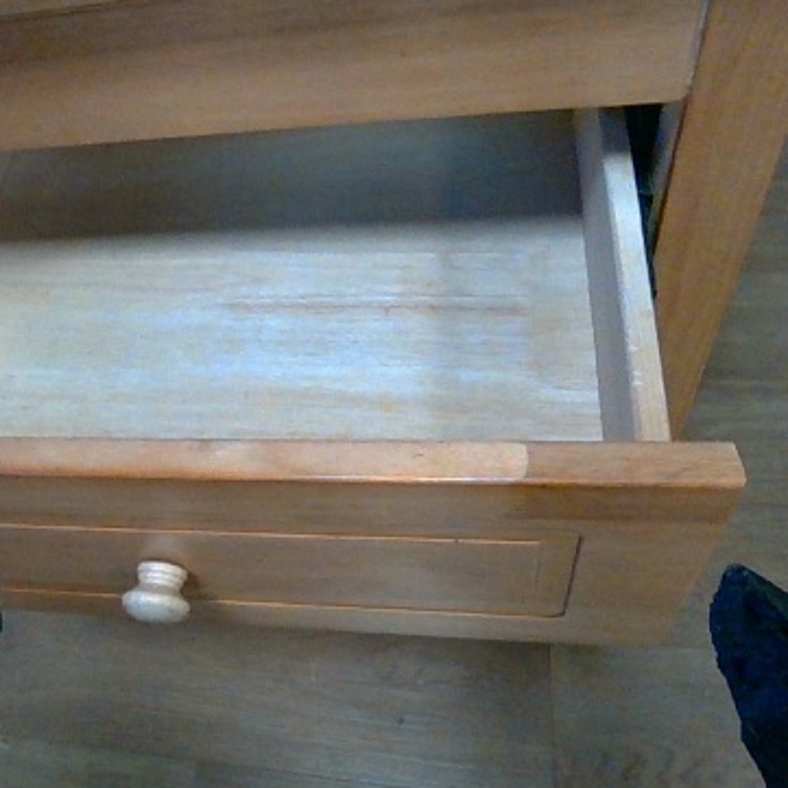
If the camera pans steadily, which direction, right or left, makes the round knob drop out of view soonest?
=> Right
For the round knob to come late in a sideways sweep across the picture, which side should the sweep start on, right or left?
=> Right
